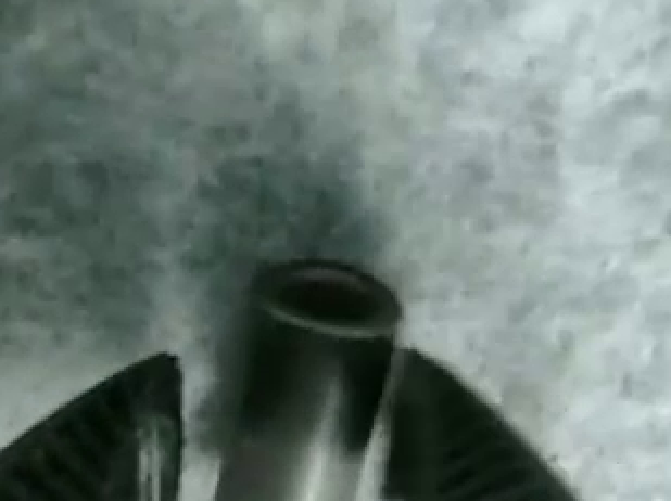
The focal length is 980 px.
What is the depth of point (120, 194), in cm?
12.3
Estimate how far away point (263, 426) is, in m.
0.113
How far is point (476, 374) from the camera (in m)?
0.129
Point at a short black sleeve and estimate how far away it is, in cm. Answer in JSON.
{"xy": [305, 402], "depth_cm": 10.9}
